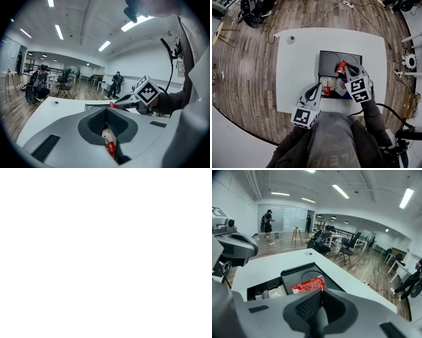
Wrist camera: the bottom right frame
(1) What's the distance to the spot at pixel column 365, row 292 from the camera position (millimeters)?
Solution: About 219 mm
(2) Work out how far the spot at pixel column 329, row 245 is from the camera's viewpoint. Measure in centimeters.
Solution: About 204.6 cm
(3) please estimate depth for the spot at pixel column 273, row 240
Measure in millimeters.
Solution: About 2905 mm
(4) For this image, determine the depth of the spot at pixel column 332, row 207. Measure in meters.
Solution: About 4.123 m
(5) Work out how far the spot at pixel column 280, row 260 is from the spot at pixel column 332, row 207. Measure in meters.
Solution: About 5.477 m
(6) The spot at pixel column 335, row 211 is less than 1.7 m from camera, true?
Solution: No
